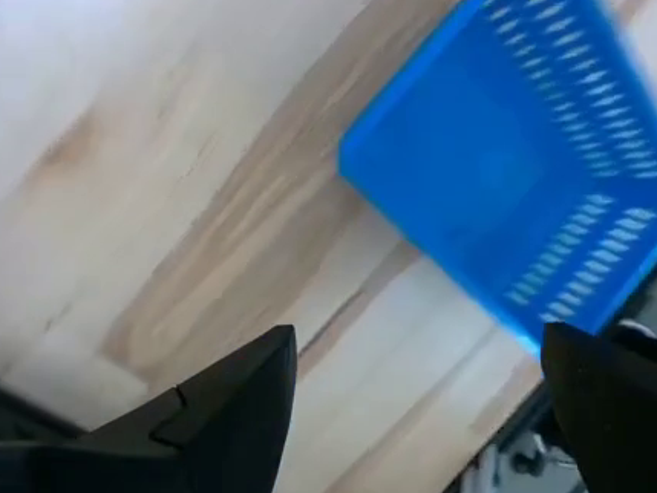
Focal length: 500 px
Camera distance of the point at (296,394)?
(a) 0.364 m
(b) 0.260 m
(b) 0.260 m
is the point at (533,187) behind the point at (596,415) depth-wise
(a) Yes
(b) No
(a) Yes
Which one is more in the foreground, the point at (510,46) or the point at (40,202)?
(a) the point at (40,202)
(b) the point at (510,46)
(a) the point at (40,202)
